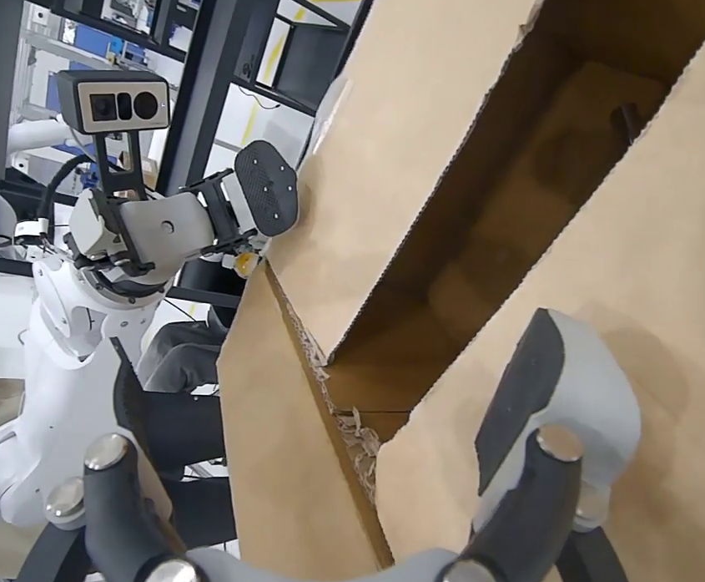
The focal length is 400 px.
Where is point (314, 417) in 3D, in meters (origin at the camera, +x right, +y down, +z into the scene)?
(-0.021, 0.070, 0.219)

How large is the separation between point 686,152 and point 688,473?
0.08 m

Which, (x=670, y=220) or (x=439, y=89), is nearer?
(x=670, y=220)

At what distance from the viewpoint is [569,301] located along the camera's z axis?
0.13 meters

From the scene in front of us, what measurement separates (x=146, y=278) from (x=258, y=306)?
3.16 inches

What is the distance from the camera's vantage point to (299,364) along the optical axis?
241mm

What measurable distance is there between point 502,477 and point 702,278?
0.242 feet

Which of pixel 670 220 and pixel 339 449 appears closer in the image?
pixel 670 220

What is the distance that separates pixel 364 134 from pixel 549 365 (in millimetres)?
180

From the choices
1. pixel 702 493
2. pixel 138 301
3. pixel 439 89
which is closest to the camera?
pixel 702 493

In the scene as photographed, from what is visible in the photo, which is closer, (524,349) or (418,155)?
(524,349)

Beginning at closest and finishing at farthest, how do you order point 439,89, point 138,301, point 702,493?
point 702,493, point 439,89, point 138,301

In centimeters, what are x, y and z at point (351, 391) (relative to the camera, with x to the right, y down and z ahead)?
(-0.1, 6.0, 23.5)

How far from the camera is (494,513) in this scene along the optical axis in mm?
70

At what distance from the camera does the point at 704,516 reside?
0.09m

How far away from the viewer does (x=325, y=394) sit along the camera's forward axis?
22.5 centimetres

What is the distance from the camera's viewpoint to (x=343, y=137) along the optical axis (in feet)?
0.81

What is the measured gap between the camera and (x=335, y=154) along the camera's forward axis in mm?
251

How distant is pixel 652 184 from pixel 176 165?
809mm

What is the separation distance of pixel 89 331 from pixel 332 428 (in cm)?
27.1

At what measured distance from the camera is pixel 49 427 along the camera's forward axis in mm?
402

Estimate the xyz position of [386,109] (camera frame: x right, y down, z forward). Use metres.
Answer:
(0.017, -0.094, 0.214)

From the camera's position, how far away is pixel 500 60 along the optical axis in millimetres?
157
